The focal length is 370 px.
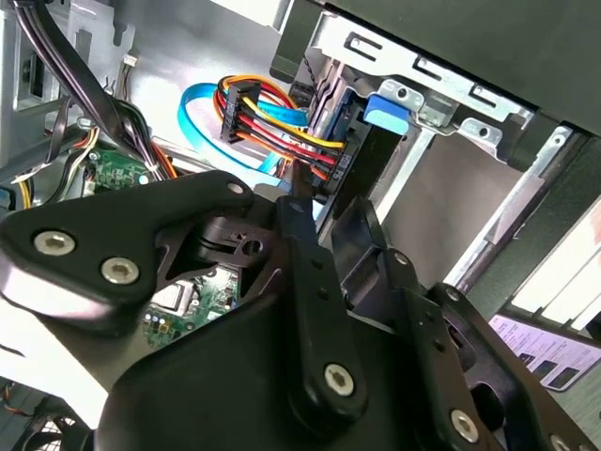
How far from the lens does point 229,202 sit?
0.104 m

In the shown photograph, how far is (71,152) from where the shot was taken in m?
0.292

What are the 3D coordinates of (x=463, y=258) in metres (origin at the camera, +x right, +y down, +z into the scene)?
(0.071, 0.015, 0.159)

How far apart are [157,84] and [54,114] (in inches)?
3.26

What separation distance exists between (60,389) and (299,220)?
0.069 m

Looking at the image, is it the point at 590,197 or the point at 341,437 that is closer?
the point at 341,437

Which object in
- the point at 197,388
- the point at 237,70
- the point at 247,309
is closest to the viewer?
the point at 197,388

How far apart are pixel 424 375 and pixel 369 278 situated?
47mm

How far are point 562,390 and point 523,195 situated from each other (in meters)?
0.417

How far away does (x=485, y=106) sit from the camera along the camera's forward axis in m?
0.128

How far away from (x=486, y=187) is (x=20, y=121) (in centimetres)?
25.3

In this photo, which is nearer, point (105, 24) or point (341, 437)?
point (341, 437)

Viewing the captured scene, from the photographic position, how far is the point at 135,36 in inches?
10.64

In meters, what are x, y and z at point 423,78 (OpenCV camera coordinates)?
(0.042, -0.049, 0.124)

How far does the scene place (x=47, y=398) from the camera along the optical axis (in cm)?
33.2

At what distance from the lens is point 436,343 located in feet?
0.288

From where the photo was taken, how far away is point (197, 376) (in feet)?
0.205

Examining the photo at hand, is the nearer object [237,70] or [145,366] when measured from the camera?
[145,366]

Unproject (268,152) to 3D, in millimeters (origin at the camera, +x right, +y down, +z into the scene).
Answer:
(-26, -58, 307)

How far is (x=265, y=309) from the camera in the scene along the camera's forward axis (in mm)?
83

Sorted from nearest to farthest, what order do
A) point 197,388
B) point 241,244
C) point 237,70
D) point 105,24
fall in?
point 197,388, point 241,244, point 105,24, point 237,70

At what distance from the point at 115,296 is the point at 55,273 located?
0.033ft

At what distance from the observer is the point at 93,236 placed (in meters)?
0.071
